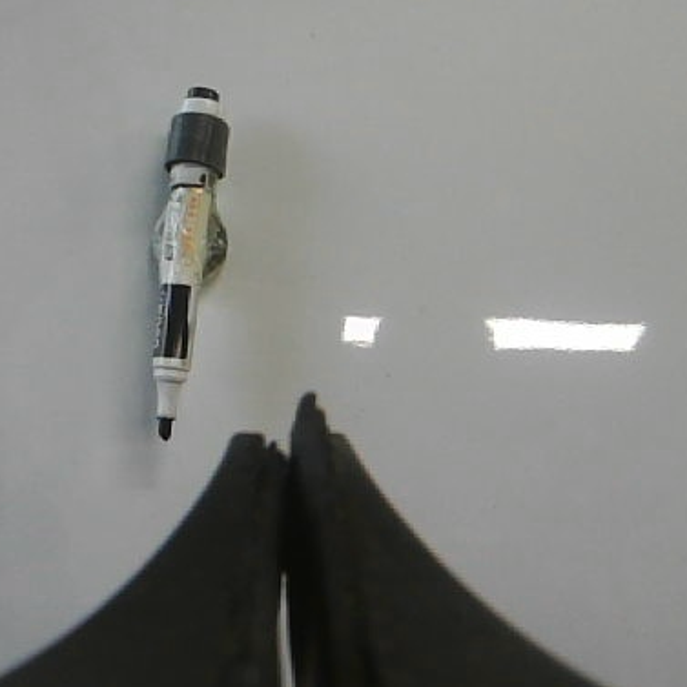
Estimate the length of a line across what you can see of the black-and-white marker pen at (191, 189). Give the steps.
True size ≈ 10.6 cm
Endpoints: (188, 373), (193, 88)
Size in pixels = √((193 - 188)² + (373 - 88)²) = 285 px
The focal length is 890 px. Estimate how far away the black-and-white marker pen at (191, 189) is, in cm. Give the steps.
Distance = focal length × true size / size in pixels = 890 × 10.6 / 285 = 33.1 cm
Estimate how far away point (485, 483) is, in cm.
36.1
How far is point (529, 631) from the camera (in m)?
0.35
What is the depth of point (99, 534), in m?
0.36
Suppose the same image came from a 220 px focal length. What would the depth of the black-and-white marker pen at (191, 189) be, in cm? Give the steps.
Distance = focal length × true size / size in pixels = 220 × 10.6 / 285 = 8.2 cm
